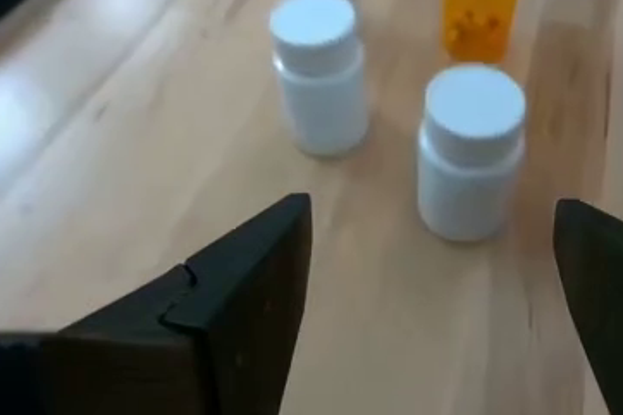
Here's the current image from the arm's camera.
Measured side to side, is the white bottle at column 474, row 124 larger than 6.3 cm?

Nope.

How far off is the white bottle at column 474, row 124 from whoever took this picture? In cm, please. Just the number.

19.0

